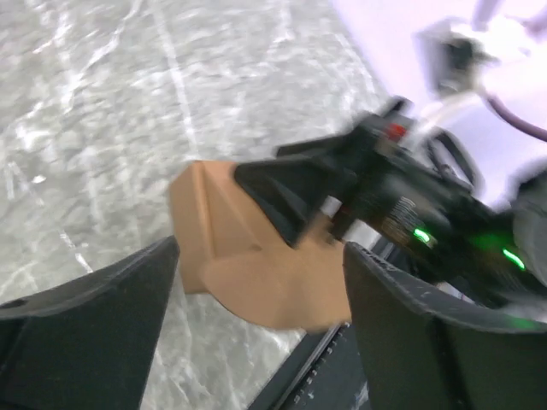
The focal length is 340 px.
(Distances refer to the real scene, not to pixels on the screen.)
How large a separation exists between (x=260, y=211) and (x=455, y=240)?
0.13 metres

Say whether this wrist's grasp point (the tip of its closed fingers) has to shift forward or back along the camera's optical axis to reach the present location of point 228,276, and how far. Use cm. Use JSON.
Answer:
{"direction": "forward", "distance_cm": 3.5}

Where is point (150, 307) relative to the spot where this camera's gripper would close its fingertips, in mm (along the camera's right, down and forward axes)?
(-37, 18, -33)

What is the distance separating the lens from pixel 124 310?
0.315ft

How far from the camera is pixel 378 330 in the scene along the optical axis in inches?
3.90

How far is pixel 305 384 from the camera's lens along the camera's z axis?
330 mm

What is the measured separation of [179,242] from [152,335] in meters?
0.17

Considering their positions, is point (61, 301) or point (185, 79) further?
point (185, 79)

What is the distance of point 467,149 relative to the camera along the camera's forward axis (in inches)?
25.77

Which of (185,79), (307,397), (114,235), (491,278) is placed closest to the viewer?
(491,278)

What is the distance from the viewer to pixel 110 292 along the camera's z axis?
0.288ft

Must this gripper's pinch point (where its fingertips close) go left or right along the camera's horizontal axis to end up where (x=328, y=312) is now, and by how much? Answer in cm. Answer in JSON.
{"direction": "right", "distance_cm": 4.0}

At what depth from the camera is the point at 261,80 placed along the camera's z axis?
44.1 cm

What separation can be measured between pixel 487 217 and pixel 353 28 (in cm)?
61.4

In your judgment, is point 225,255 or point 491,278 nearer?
point 491,278

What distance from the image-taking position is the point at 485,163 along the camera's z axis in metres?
0.65

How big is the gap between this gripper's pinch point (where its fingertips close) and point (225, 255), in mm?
94

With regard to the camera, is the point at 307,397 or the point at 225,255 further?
the point at 307,397

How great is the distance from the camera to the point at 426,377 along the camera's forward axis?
0.07 meters

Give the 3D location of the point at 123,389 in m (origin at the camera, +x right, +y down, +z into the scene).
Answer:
(-0.044, 0.054, 0.097)

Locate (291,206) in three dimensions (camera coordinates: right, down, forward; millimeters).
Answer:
(13, -1, 233)

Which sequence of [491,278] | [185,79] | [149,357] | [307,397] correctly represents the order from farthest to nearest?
[185,79] → [307,397] → [491,278] → [149,357]

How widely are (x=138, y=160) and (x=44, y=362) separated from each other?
267 mm

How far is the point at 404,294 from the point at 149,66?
1.153 ft

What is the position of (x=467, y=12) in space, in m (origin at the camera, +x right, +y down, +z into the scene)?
(0.325, -0.324, 0.550)

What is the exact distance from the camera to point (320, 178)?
21.5 cm

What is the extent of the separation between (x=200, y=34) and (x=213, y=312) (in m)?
0.32
